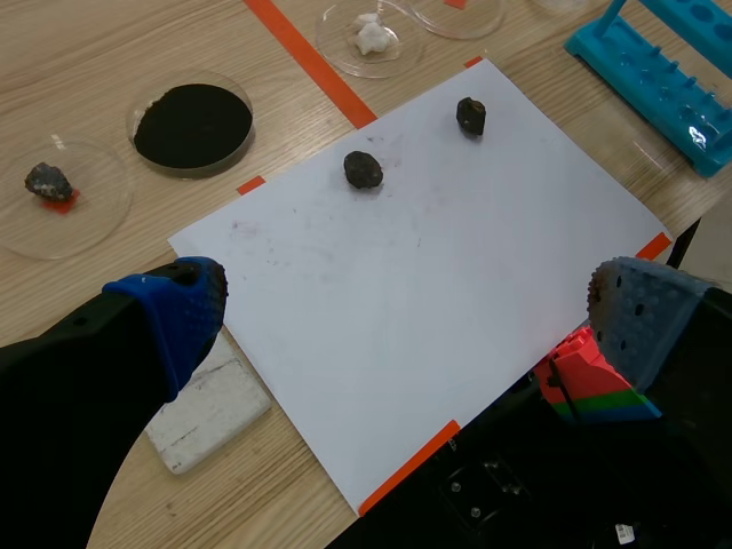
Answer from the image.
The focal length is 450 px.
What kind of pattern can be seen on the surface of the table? The table has a light wood-grain pattern.
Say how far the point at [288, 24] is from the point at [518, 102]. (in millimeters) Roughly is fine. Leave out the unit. 202
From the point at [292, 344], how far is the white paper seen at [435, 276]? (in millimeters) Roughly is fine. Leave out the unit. 104
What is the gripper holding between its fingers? Nothing, it is empty
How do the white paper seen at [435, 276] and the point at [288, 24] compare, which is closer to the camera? white paper seen at [435, 276]
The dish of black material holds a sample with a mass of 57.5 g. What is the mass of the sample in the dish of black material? The sample has a mass of 57.5 g.
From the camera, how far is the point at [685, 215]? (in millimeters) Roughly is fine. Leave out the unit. 344
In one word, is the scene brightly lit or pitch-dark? Bright
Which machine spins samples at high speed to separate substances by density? A centrifuge
